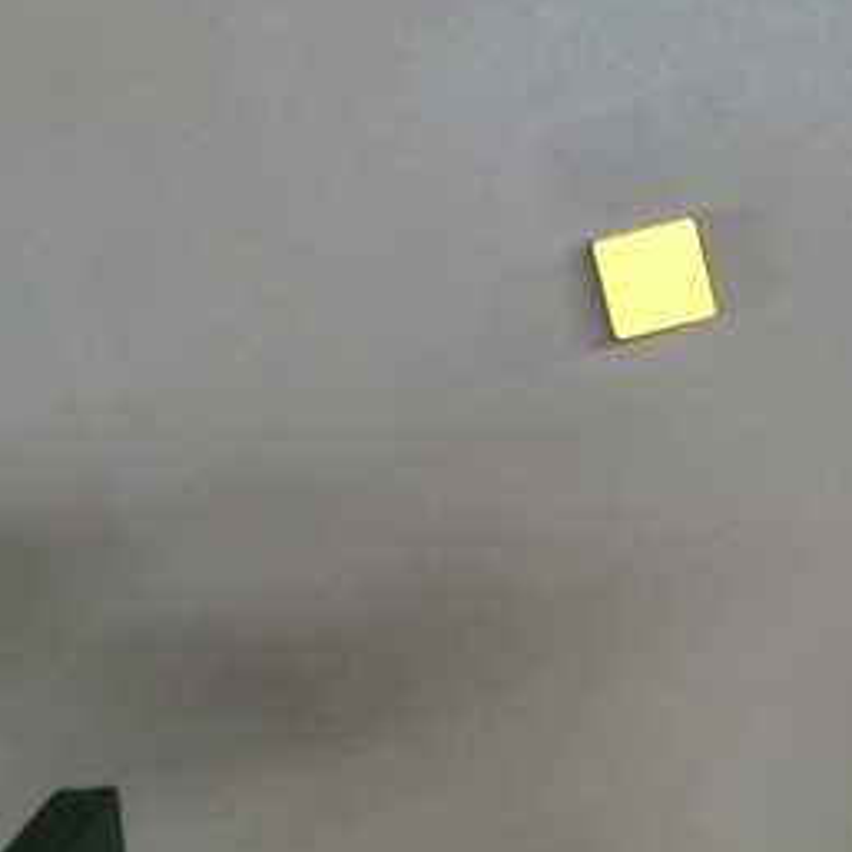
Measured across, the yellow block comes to 5.5 centimeters.
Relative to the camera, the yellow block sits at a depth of 62.9 centimeters.
